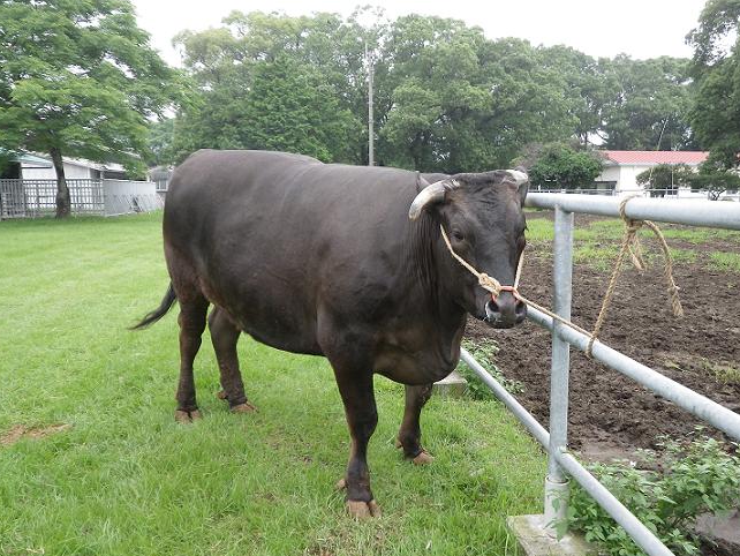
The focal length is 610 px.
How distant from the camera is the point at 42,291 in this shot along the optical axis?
29.5ft

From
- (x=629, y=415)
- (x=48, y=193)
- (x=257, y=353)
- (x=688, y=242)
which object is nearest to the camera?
(x=629, y=415)

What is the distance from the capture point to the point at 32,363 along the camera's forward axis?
5.43 meters

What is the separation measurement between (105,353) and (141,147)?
19908 mm

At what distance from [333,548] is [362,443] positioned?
21.4 inches

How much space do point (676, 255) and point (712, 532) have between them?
10230 millimetres

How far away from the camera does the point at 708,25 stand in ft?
89.4

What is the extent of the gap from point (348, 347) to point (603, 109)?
7360 centimetres

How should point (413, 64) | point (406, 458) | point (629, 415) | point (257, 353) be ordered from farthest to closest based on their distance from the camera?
point (413, 64) > point (257, 353) > point (629, 415) > point (406, 458)

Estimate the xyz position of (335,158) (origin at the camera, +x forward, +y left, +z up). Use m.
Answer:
(41.41, 2.30, 8.09)

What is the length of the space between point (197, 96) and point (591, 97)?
5352 cm

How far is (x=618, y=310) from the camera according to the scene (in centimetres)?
714

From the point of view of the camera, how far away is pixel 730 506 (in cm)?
269

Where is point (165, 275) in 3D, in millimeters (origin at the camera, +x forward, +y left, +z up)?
(10594, 3553, 50)

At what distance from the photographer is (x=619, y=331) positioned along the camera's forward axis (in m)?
6.23

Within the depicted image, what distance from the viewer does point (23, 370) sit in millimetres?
5227

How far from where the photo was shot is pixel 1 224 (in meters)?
21.8

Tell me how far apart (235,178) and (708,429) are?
11.2ft

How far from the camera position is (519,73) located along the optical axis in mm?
41691

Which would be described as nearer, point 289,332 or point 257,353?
point 289,332

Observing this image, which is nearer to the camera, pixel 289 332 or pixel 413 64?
pixel 289 332

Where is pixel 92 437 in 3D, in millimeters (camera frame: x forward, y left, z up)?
(3933, 1790, -1031)
